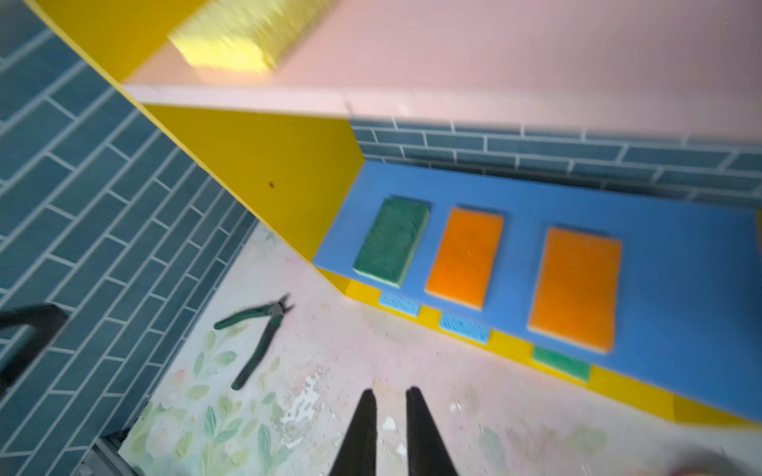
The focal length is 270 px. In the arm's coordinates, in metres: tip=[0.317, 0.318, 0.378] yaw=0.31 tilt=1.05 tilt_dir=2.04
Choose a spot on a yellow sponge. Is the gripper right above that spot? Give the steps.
Yellow sponge: at (239, 35)
Going straight down, the gripper lands at: (384, 402)
Offset right in the picture ≈ -0.055 m
Offset up in the picture ≈ 0.147 m
Picture right, in the arm's axes = (cos(yaw), sin(yaw)) = (cos(0.31), sin(0.31)) = (0.952, 0.305)
Picture up, in the arm's axes = (-sin(yaw), cos(yaw)) = (-0.305, 0.952)
Move = offset right * picture right + offset up * picture up = -0.055 * (0.952, 0.305) + 0.147 * (-0.305, 0.952) = (-0.097, 0.123) m
New position = tip + move = (0.317, 0.318) + (-0.097, 0.123) = (0.220, 0.441) m
Distance to move = sqrt((-0.097)^2 + 0.123^2) = 0.157 m
Lined up (within 0.02 m)? 0.157 >= 0.02, so no
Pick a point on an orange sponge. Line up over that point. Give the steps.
Orange sponge: at (458, 278)
Going straight down, the gripper lands at: (384, 402)
Offset right in the picture ≈ 0.036 m
Offset up in the picture ≈ 0.135 m
Picture right, in the arm's axes = (cos(yaw), sin(yaw)) = (cos(0.31), sin(0.31)) = (0.952, 0.305)
Picture up, in the arm's axes = (-sin(yaw), cos(yaw)) = (-0.305, 0.952)
Move = offset right * picture right + offset up * picture up = 0.036 * (0.952, 0.305) + 0.135 * (-0.305, 0.952) = (-0.007, 0.139) m
New position = tip + move = (0.317, 0.318) + (-0.007, 0.139) = (0.310, 0.457) m
Distance to move = sqrt((-0.007)^2 + 0.139^2) = 0.139 m
Lined up already (within 0.02 m)? 0.139 >= 0.02, so no
